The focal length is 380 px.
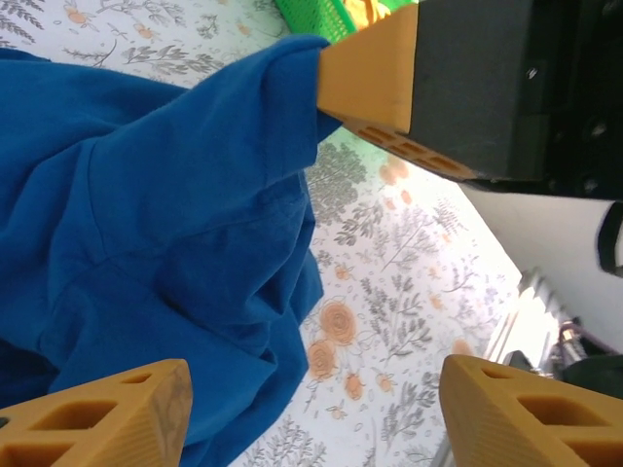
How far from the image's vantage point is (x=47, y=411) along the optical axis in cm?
6.7

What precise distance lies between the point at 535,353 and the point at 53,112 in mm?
602

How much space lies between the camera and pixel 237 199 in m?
0.15

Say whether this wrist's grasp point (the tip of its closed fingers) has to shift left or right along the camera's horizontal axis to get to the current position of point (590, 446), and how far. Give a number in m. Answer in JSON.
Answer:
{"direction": "right", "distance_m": 0.041}

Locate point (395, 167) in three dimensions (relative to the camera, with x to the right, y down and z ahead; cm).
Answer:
(12.3, -9.2, 53.3)

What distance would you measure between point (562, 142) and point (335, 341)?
258mm

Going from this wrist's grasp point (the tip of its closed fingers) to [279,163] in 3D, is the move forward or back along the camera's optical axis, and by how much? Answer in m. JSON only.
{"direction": "forward", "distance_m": 0.044}

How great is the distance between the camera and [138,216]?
16.0cm

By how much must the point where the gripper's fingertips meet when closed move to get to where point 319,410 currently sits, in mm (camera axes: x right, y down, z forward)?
(8, 102, 203)

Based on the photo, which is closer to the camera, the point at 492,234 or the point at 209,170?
the point at 209,170

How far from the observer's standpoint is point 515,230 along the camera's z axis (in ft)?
2.37

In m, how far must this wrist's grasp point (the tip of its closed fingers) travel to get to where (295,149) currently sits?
0.08

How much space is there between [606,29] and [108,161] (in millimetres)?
174

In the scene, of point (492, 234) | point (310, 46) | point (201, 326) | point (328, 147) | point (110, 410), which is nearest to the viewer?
point (110, 410)

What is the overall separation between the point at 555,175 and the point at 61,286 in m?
0.19

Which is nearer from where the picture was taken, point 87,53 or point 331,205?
point 87,53

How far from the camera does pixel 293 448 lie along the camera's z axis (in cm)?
27.1

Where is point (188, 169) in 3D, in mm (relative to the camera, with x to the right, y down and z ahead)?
(-45, -24, 143)

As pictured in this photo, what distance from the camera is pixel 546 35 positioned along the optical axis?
4.36 inches

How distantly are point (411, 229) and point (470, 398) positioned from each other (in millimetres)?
424

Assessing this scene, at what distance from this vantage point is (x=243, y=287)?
0.19 m

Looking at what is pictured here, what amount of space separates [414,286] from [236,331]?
277 mm

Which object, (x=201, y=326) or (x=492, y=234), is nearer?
(x=201, y=326)

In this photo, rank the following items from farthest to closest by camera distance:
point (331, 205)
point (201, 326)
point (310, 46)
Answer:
point (331, 205) > point (201, 326) > point (310, 46)

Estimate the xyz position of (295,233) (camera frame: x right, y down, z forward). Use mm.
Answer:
(-6, 0, 189)

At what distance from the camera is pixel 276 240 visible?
0.18 metres

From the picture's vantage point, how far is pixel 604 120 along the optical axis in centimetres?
10.2
